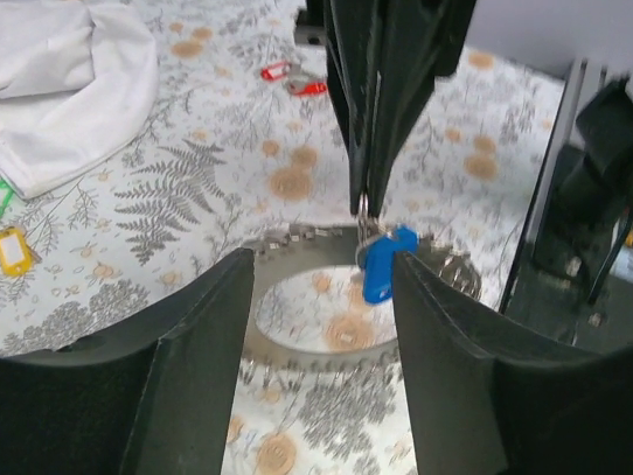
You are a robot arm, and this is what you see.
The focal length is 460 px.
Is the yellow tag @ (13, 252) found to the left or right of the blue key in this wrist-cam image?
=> left
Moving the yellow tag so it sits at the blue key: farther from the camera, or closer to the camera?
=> closer
